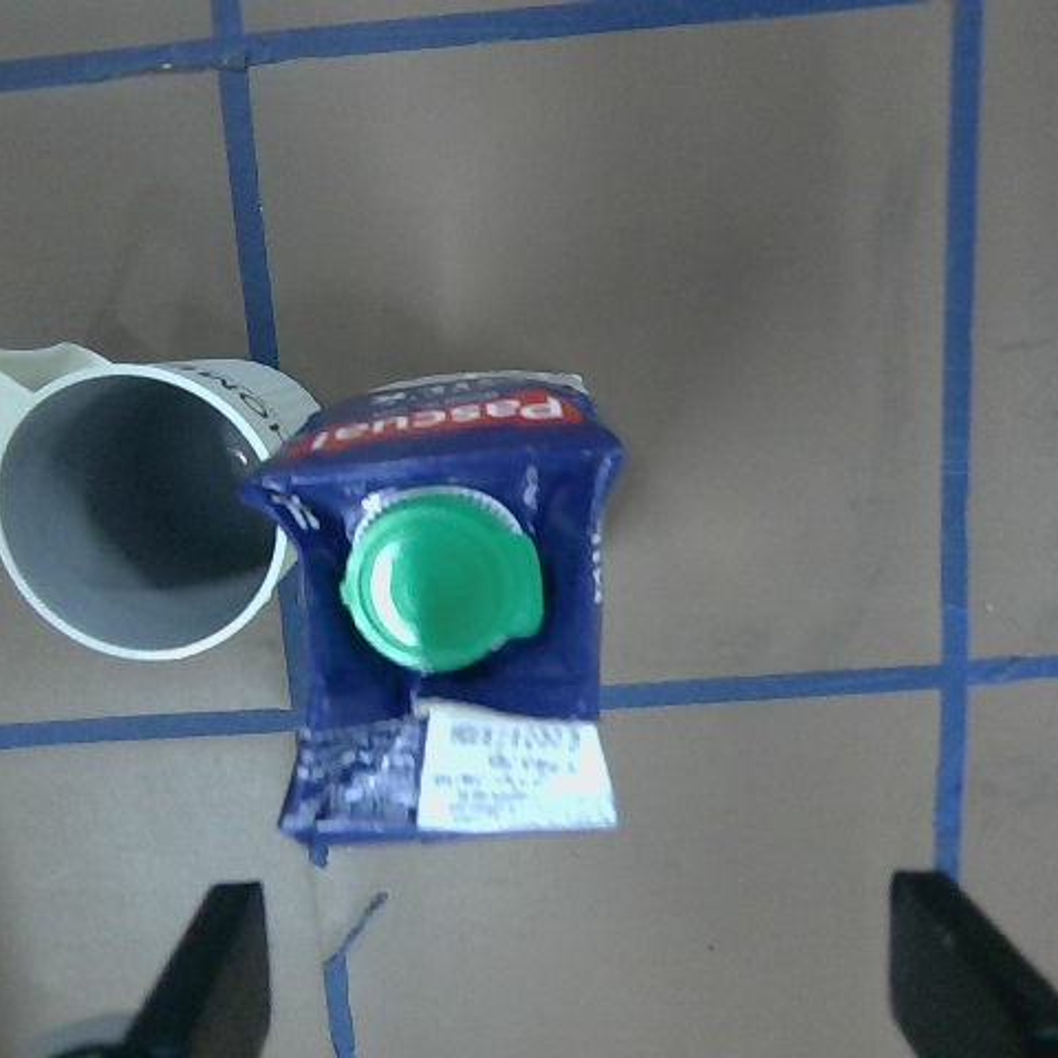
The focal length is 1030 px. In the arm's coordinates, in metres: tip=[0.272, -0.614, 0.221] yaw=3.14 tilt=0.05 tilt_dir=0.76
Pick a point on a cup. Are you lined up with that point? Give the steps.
Cup: at (126, 538)
Spot straight below the gripper: (567, 840)
Gap right in the picture ≈ -0.141 m
Gap up in the picture ≈ 0.031 m
Picture right, in the arm's axes = (cos(yaw), sin(yaw)) = (cos(3.14), sin(3.14)) = (-1.000, 0.002)
Picture up, in the arm's axes = (-sin(yaw), cos(yaw)) = (-0.002, -1.000)
Move = gap right × picture right + gap up × picture up = -0.141 × (-1.000, 0.002) + 0.031 × (-0.002, -1.000) = (0.141, -0.031) m
Goal = tip + move = (0.272, -0.614) + (0.141, -0.031) = (0.413, -0.645) m
Length of the move = √(0.141² + (-0.031)²) = 0.144 m
Lined up (within 0.02 m)? 0.144 ≥ 0.02, so no
